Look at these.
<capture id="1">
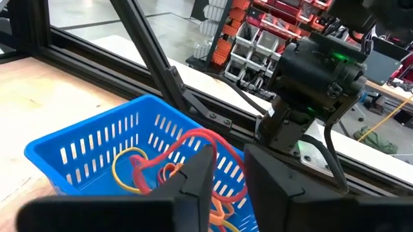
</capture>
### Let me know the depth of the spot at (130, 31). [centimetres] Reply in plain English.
The camera is 23.0 centimetres from the spot at (130, 31).

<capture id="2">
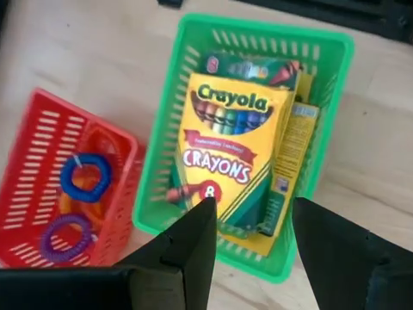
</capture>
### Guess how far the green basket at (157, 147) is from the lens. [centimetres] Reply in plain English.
Its depth is about 19.3 centimetres.

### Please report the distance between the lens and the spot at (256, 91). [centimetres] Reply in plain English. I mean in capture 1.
179.7 centimetres from the camera.

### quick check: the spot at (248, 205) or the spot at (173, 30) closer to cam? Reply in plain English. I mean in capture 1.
Closer: the spot at (248, 205)

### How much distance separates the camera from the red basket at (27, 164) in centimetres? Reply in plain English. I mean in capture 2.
I'd say 26.0 centimetres.

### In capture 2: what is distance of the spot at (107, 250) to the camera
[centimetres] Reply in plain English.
Maybe 23.3 centimetres.

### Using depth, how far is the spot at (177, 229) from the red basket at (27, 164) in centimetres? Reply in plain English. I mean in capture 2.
Roughly 23.7 centimetres in a straight line.

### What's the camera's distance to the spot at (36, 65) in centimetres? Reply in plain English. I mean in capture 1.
I'd estimate 27.2 centimetres.

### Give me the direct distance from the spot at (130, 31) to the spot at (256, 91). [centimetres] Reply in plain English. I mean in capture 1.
I get 165.2 centimetres.

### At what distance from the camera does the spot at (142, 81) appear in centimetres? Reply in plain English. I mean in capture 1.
I'd say 30.3 centimetres.

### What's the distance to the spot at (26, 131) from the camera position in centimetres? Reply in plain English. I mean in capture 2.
Its depth is about 24.9 centimetres.

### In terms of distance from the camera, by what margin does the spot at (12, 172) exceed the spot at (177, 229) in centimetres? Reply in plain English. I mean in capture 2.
Close to 17.6 centimetres.

